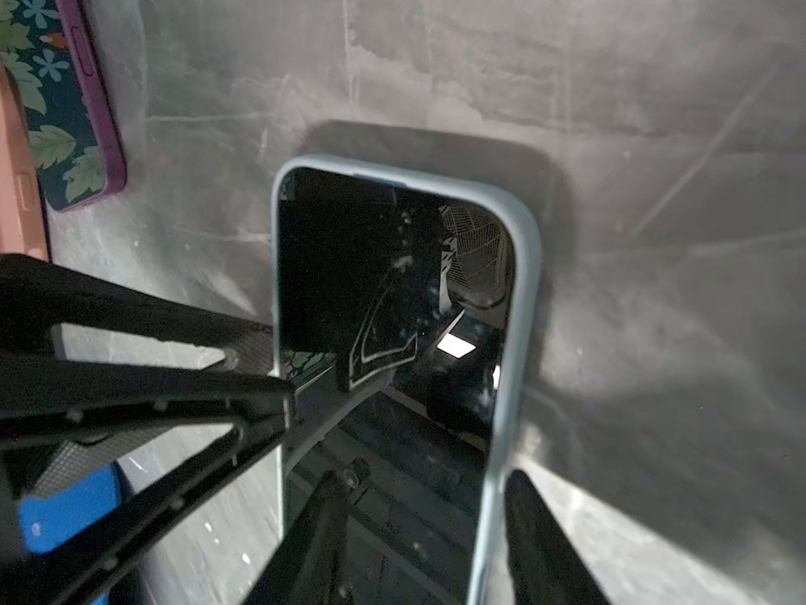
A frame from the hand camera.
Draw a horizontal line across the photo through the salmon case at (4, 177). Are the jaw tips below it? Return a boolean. true
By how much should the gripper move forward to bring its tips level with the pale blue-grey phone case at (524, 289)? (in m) 0.018
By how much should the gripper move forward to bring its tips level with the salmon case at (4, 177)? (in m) 0.155
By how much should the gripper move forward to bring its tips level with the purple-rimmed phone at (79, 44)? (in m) 0.125
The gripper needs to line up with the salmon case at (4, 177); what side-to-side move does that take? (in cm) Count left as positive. +21.4
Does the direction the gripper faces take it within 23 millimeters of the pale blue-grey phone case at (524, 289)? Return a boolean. false
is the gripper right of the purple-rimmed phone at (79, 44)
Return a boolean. true
